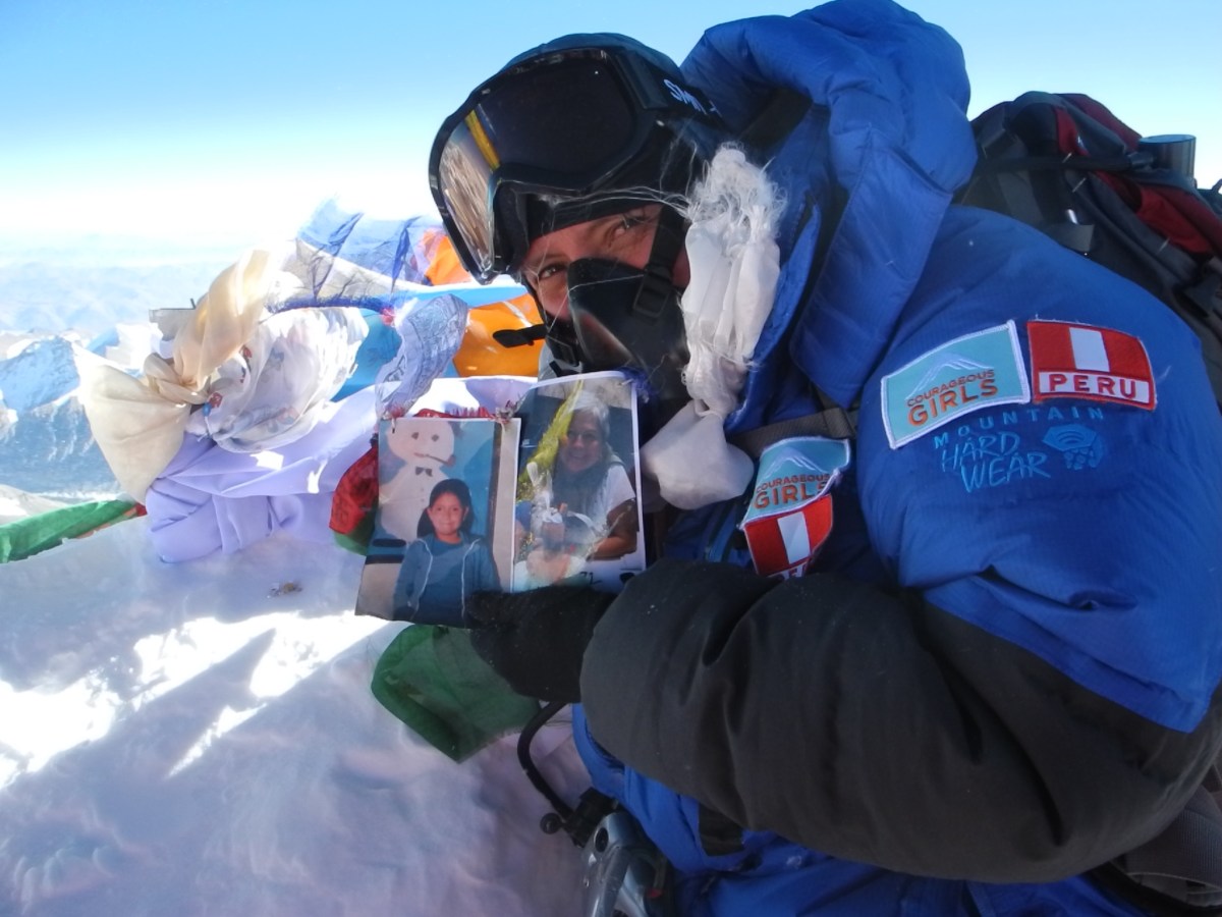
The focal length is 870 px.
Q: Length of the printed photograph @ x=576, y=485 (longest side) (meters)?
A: 0.160
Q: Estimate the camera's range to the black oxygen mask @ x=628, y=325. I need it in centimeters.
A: 69.7
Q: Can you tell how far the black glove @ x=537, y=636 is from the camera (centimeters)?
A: 61.9
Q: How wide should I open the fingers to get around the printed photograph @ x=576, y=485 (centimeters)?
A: 9.3
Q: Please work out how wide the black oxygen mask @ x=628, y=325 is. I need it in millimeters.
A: 97
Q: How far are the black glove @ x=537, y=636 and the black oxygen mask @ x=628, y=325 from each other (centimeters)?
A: 25.6
